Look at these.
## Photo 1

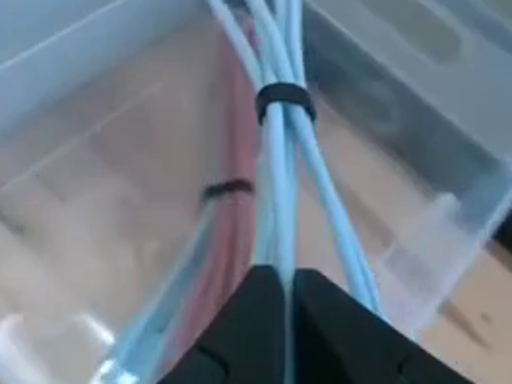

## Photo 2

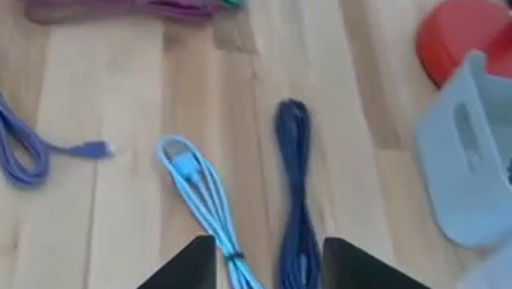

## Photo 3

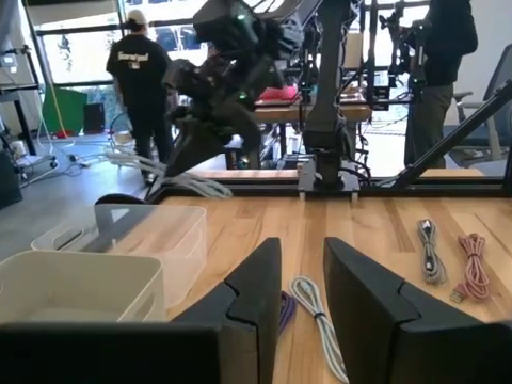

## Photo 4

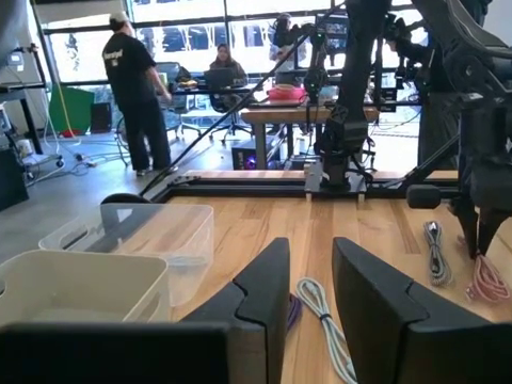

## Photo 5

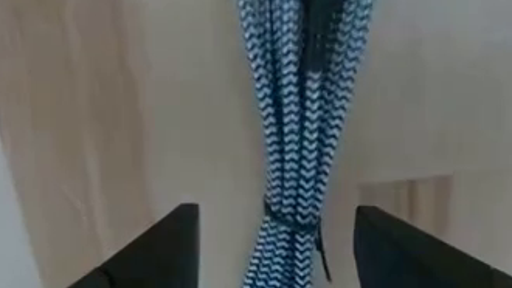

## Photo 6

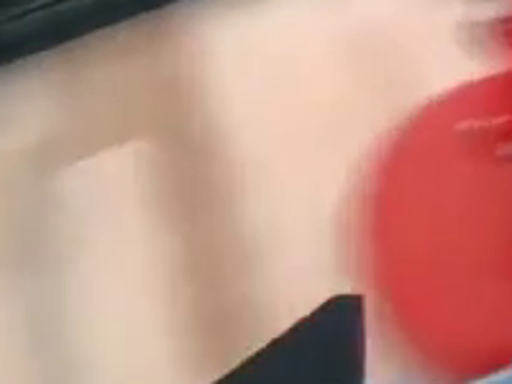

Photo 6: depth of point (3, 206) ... 16.7 inches
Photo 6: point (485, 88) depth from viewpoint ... 12.9 inches
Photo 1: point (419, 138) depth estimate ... 10.7 inches
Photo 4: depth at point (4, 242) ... 101.1 inches
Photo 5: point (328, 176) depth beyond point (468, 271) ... 1.7 inches
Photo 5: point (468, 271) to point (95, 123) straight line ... 3.7 inches
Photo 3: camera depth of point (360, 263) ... 3.3 inches
